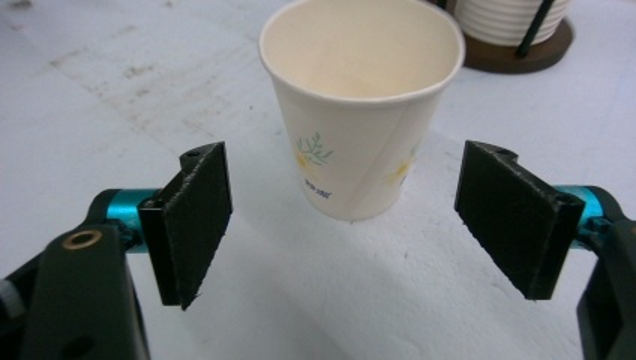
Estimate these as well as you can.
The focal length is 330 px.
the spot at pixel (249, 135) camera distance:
7.8 inches.
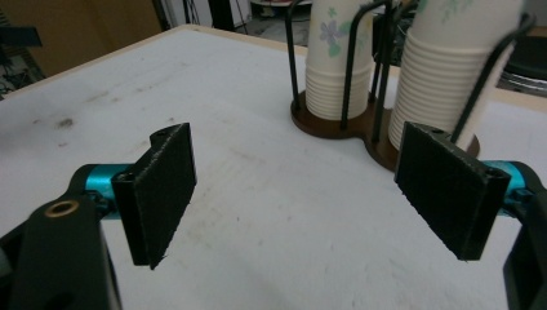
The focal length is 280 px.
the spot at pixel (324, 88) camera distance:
11.7 inches.
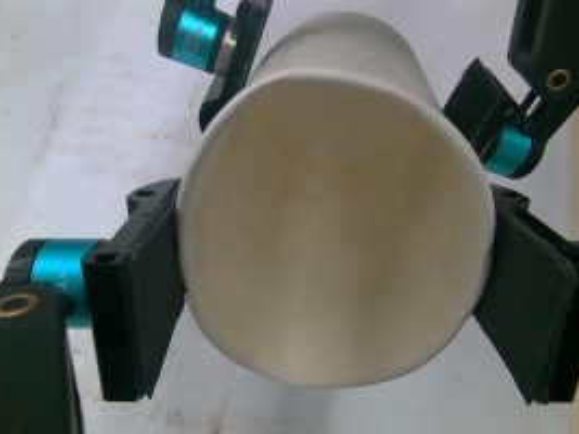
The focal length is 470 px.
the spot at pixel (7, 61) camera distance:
10.1 inches.
